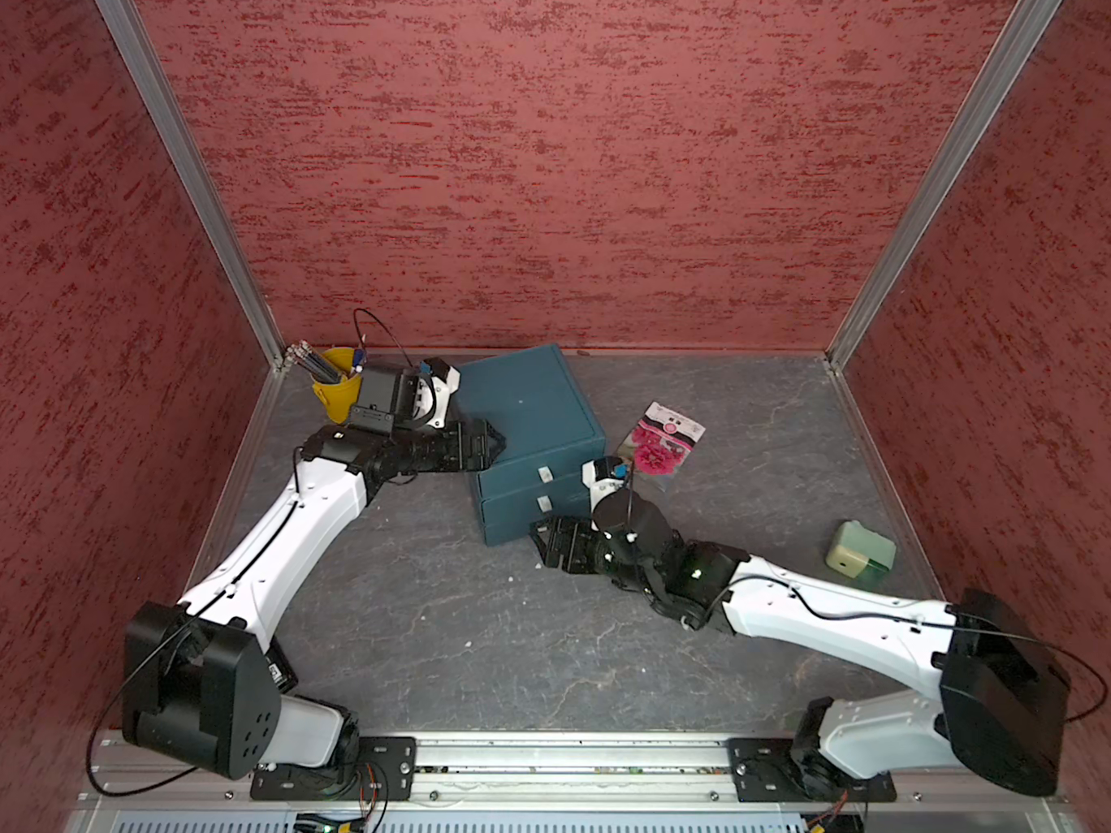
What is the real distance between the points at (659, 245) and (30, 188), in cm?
89.8
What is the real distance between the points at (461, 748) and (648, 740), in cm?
25.1
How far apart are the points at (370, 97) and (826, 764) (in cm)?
103.9
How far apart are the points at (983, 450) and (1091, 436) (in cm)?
17.0
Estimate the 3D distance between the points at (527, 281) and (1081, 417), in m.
0.837
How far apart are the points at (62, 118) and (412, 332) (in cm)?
64.8
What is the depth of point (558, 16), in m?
0.779
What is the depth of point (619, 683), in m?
0.827
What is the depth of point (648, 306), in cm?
117.5
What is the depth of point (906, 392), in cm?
106.1
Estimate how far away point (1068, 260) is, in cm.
74.2
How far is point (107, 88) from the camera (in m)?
0.777
